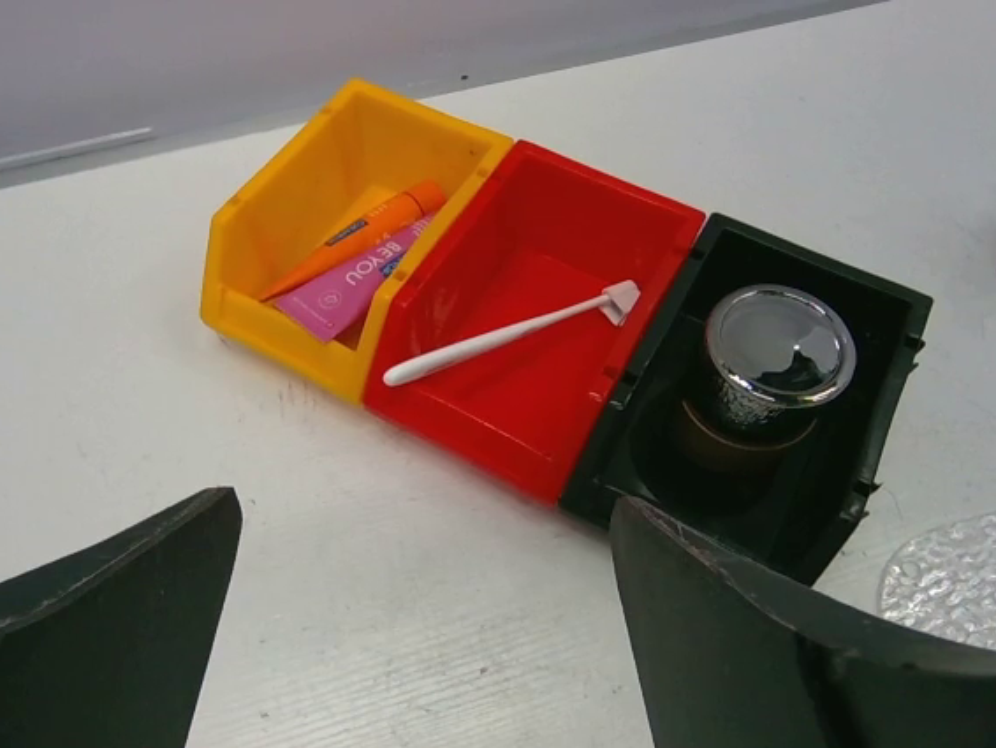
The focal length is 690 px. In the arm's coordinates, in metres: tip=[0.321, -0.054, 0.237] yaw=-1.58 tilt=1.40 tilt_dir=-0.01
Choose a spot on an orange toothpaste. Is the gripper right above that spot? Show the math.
Orange toothpaste: at (407, 206)
Where the gripper would land: (450, 687)
Error right in the picture ≈ -0.029 m
Error up in the picture ≈ 0.286 m
Picture right, in the arm's axes = (cos(yaw), sin(yaw)) = (cos(-1.58), sin(-1.58)) = (-0.009, -1.000)
Picture up, in the arm's axes = (-sin(yaw), cos(yaw)) = (1.000, -0.009)
Move = error right × picture right + error up × picture up = -0.029 × (-0.009, -1.000) + 0.286 × (1.000, -0.009) = (0.286, 0.026) m
Target = tip + move = (0.321, -0.054) + (0.286, 0.026) = (0.607, -0.028) m
Length of the move = √(0.286² + 0.026²) = 0.287 m
Lined up (within 0.02 m)? 0.287 ≥ 0.02, so no
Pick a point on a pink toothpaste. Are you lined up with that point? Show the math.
Pink toothpaste: at (333, 300)
Where the gripper would land: (450, 687)
Error right in the picture ≈ -0.068 m
Error up in the picture ≈ 0.204 m
Picture right, in the arm's axes = (cos(yaw), sin(yaw)) = (cos(-1.58), sin(-1.58)) = (-0.009, -1.000)
Picture up, in the arm's axes = (-sin(yaw), cos(yaw)) = (1.000, -0.009)
Move = error right × picture right + error up × picture up = -0.068 × (-0.009, -1.000) + 0.204 × (1.000, -0.009) = (0.205, 0.066) m
Target = tip + move = (0.321, -0.054) + (0.205, 0.066) = (0.526, 0.012) m
Length of the move = √(0.205² + 0.066²) = 0.215 m
Lined up (within 0.02 m)? 0.215 ≥ 0.02, so no
